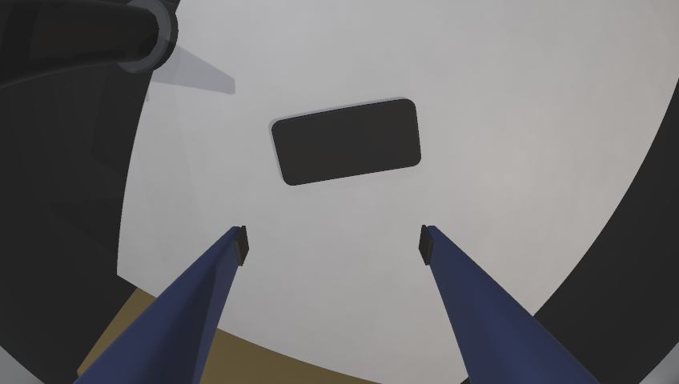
**In this image, which is closer: the phone located at (x=347, y=142) or the spot at pixel (x=380, y=326)?**
The phone located at (x=347, y=142) sits closer.

**The spot at pixel (x=630, y=228) and the spot at pixel (x=488, y=206): which one is nearer to the camera?**
the spot at pixel (x=488, y=206)

**How far is the spot at pixel (x=31, y=280) from where the picture was taken (centimeters)?**
139.9cm from the camera.

**How far into the scene is the spot at pixel (x=677, y=123), counting from the camera (centimeters)?**
It's 92.2cm away.

**distance from camera to the spot at pixel (x=67, y=190) (centimeters)?**
Roughly 111.8cm from the viewpoint.

**The spot at pixel (x=380, y=326) is how far from the phone located at (x=347, y=142) (centimeters)?**
The distance is about 28.4cm.

**Quick check: how far is the spot at pixel (x=677, y=123) from the spot at pixel (x=67, y=190) (centimeters)?**
That's roughly 312.7cm.

